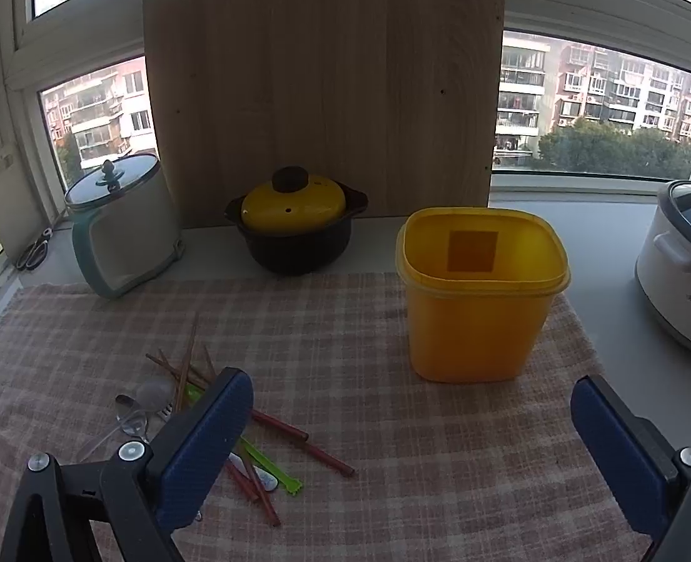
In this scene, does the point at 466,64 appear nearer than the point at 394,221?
Yes

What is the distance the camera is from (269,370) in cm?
40.2

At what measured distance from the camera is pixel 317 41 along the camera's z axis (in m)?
0.469

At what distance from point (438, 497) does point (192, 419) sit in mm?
266

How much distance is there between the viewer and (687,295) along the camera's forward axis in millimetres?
306

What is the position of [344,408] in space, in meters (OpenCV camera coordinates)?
(-0.003, 0.124, 0.361)

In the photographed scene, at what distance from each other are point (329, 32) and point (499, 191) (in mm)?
423

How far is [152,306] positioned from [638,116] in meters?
0.954

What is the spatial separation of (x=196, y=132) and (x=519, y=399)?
0.581 metres

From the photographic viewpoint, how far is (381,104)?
521 millimetres

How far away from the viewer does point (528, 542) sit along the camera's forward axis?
0.232m

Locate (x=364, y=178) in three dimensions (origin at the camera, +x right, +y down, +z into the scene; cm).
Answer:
(2.8, -16.1, 59.2)

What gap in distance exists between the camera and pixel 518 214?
347mm

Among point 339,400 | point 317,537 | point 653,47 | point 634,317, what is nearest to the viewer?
point 317,537

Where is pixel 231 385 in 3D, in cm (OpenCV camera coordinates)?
(-3.3, 2.9, 10.3)

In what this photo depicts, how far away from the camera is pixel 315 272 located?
523 mm

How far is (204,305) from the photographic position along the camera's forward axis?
1.600 feet

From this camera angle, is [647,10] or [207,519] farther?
[647,10]

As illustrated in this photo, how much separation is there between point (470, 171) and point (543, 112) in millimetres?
219

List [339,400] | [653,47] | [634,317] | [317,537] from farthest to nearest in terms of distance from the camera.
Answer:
[653,47] > [634,317] > [339,400] > [317,537]

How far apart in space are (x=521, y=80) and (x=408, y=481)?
2.143ft

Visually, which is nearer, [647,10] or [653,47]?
[647,10]

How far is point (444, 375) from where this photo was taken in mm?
358
